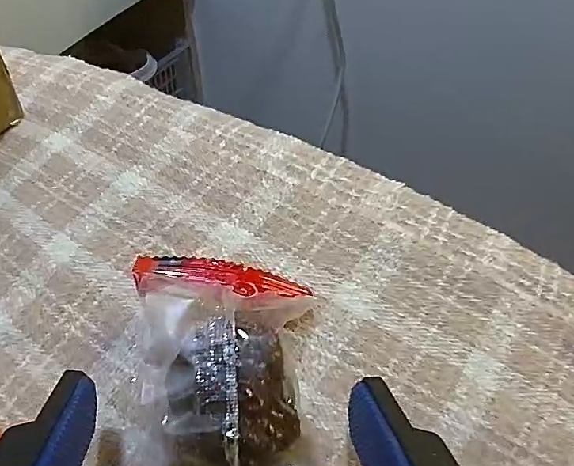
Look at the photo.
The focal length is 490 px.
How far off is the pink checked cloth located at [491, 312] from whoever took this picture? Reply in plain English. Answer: 15.7 cm or so.
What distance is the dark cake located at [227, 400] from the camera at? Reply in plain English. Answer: Roughly 11.4 cm from the viewpoint.
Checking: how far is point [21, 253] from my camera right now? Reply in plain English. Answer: Close to 16.7 cm.
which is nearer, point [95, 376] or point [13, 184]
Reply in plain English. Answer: Point [95, 376] is closer to the camera.
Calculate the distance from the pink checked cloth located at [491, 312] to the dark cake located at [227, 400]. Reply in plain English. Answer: approx 9.6 cm
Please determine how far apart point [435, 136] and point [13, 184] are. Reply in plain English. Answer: Looks like 54.9 cm.
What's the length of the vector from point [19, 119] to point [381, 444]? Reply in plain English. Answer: Roughly 22.2 cm.
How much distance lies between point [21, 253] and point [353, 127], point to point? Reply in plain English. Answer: Looks like 58.5 cm.
